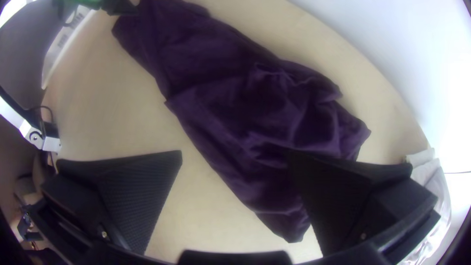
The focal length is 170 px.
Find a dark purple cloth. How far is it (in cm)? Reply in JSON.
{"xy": [254, 106], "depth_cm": 21.1}
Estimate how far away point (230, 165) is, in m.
0.21
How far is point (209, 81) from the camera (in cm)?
24.0
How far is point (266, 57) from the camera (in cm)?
24.9
